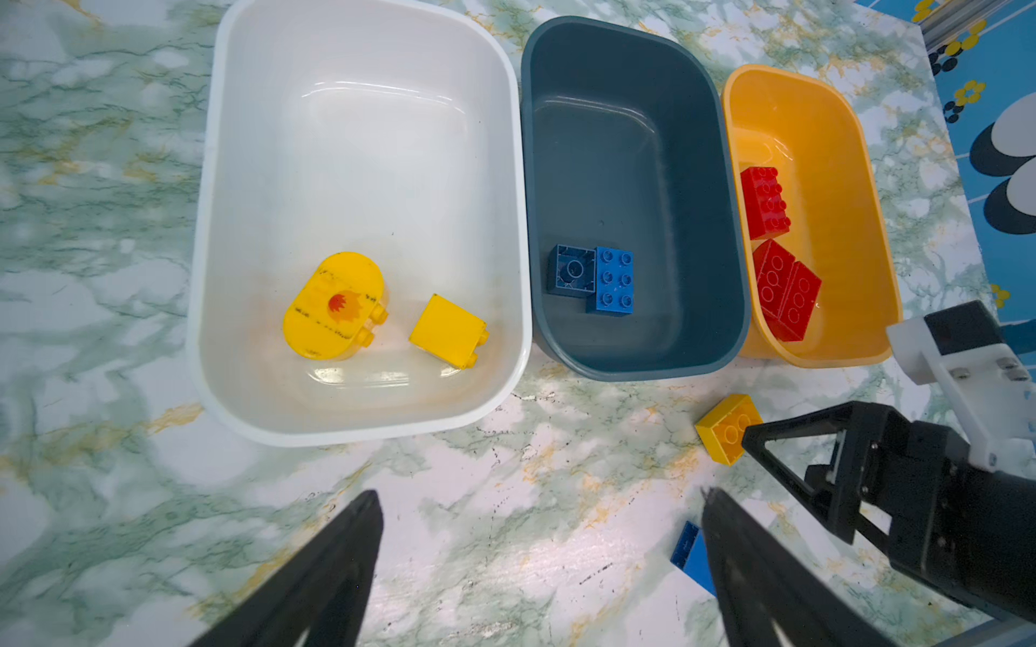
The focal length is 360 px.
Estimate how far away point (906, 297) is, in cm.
41.7
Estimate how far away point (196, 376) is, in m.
0.164
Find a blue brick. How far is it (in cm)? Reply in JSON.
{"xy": [613, 300], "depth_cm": 27.9}
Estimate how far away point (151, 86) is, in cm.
23.6
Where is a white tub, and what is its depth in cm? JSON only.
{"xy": [365, 136], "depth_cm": 26.6}
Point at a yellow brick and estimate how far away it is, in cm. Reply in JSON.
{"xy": [721, 427], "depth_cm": 29.1}
